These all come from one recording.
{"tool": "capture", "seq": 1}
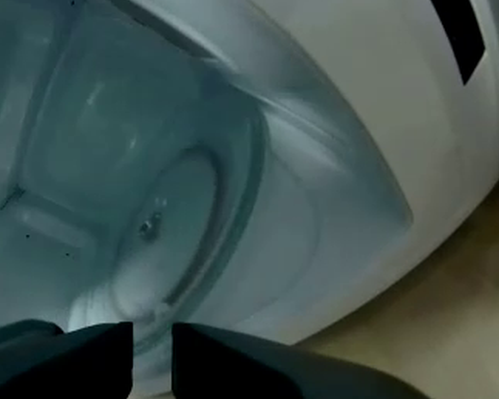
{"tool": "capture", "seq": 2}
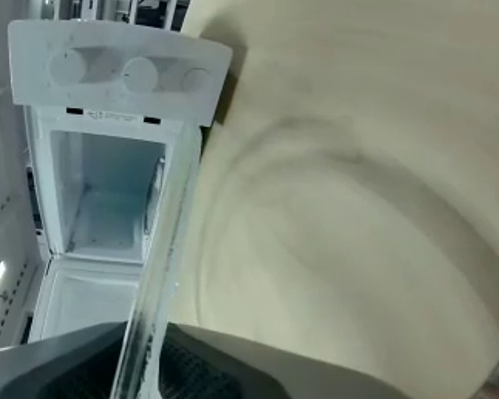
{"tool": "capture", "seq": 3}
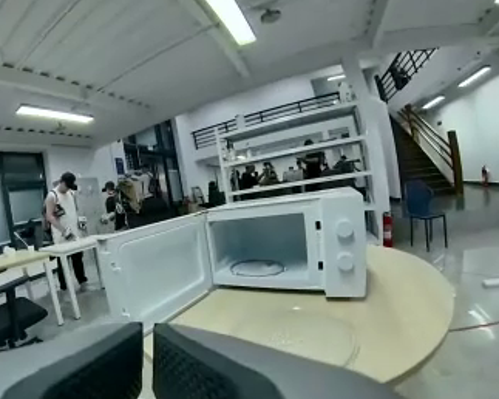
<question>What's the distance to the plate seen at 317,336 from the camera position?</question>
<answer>roughly 46.3 centimetres</answer>
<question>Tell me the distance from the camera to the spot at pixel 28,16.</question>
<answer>roughly 110.7 centimetres</answer>
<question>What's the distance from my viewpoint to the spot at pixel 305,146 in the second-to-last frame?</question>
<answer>roughly 17.1 centimetres</answer>
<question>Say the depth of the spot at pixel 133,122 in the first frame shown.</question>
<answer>roughly 24.5 centimetres</answer>
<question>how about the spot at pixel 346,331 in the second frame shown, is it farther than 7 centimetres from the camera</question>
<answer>yes</answer>
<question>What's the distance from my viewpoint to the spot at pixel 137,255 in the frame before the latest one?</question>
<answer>roughly 45.8 centimetres</answer>
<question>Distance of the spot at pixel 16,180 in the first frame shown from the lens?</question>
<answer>roughly 21.3 centimetres</answer>
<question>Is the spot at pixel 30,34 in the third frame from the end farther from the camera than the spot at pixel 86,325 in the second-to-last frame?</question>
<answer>no</answer>
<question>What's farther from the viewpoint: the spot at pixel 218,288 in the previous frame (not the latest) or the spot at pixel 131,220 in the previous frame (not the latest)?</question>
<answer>the spot at pixel 131,220 in the previous frame (not the latest)</answer>
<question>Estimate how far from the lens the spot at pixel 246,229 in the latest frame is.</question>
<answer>roughly 95.0 centimetres</answer>
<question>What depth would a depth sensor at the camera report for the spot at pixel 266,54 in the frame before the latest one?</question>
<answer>roughly 21.9 centimetres</answer>
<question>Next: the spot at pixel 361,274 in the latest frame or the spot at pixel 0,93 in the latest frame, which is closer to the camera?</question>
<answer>the spot at pixel 361,274 in the latest frame</answer>
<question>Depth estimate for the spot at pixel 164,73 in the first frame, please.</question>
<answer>roughly 22.8 centimetres</answer>
